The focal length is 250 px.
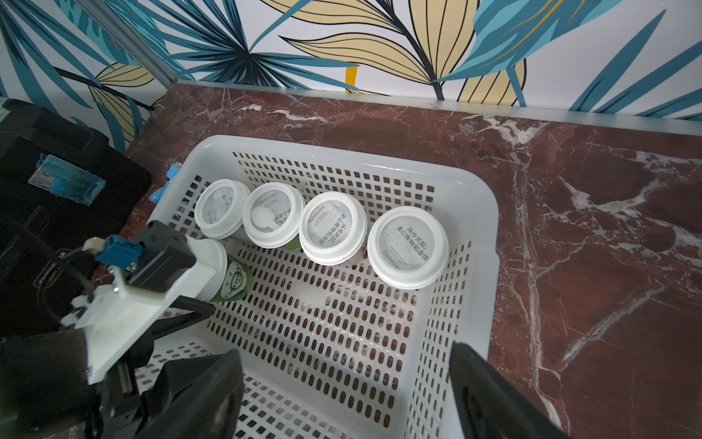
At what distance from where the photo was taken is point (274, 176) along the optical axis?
0.32 m

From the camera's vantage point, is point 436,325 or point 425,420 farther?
point 436,325

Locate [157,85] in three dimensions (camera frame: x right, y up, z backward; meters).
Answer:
(-0.475, 0.307, -0.624)

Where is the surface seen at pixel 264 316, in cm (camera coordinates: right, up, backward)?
(-10.4, -12.1, -31.7)

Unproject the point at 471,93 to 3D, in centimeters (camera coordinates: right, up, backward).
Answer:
(18.7, 16.8, -36.4)

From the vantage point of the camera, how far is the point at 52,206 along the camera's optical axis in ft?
1.18

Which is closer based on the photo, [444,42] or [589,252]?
[589,252]

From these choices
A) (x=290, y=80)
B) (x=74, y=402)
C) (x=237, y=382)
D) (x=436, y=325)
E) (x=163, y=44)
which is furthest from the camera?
(x=163, y=44)

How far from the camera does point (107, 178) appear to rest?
1.346 feet

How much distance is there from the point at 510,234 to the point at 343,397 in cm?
24.7

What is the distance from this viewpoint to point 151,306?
6.29 inches

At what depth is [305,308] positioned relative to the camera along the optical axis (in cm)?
30.3

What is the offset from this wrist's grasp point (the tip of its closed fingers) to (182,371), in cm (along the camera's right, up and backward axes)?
(-11.9, -5.6, -8.5)

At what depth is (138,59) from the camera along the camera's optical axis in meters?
0.58

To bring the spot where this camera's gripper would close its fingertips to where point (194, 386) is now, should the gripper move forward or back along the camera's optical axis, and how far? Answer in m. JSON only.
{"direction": "back", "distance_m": 0.023}

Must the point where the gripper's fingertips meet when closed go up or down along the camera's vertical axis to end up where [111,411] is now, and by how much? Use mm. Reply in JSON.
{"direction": "down", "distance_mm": 60}

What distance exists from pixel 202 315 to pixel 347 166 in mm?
213

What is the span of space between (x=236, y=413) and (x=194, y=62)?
2.210 feet

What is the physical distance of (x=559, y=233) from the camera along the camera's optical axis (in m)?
0.26

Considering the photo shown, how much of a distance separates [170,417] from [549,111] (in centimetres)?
46.2

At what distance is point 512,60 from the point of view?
30.7 cm

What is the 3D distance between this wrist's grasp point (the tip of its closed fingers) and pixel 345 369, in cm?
20.1

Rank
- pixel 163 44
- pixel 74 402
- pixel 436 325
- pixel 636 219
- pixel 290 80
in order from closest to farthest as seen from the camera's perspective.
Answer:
1. pixel 74 402
2. pixel 436 325
3. pixel 636 219
4. pixel 290 80
5. pixel 163 44

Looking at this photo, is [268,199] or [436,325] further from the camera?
[268,199]

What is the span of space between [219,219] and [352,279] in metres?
0.18

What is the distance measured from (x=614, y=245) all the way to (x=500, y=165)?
13.1 cm

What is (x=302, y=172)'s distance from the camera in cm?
28.7
